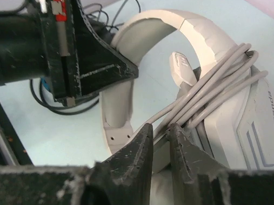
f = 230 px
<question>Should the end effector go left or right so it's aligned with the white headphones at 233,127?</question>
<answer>Right.</answer>
